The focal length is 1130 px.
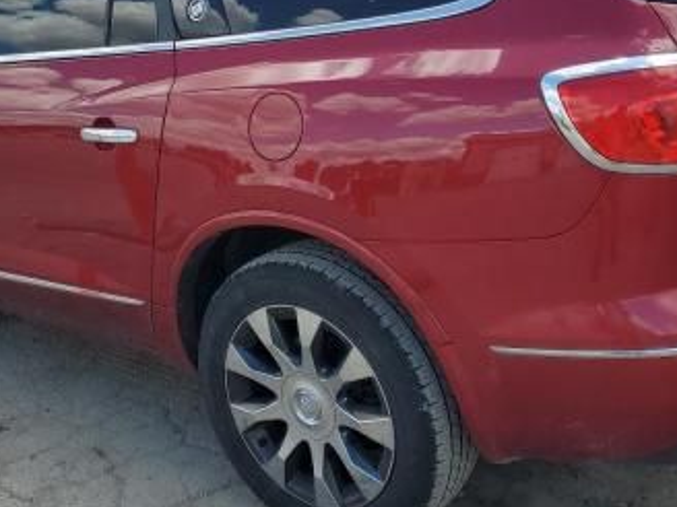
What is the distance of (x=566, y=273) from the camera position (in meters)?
2.47

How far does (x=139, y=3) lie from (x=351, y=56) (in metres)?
0.82

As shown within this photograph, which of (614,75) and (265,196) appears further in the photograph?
(265,196)

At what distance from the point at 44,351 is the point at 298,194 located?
2.11 meters

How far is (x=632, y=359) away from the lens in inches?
97.0

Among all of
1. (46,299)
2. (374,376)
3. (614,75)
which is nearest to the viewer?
(614,75)

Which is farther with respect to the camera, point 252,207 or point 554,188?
point 252,207

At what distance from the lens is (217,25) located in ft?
9.81

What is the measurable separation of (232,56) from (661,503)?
1699 mm

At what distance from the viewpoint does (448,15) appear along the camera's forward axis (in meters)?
2.58

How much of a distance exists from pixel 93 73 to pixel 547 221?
4.82 ft

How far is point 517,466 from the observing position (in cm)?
343

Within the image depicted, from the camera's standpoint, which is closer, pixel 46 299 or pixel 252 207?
pixel 252 207

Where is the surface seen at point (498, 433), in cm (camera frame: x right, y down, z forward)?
(37, 42, 272)

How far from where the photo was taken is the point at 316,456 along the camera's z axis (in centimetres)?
303

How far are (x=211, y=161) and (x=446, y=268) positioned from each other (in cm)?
71

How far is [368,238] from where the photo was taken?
8.80 ft

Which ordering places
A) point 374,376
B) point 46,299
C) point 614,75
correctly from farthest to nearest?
point 46,299
point 374,376
point 614,75

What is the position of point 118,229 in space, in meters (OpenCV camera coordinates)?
(-0.64, -0.07, 3.28)

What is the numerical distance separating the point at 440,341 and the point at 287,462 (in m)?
0.67

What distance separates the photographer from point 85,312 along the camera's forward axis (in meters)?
3.56

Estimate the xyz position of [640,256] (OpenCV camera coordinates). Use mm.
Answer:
(629, 5, 2405)

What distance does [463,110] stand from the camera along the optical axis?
8.18 feet
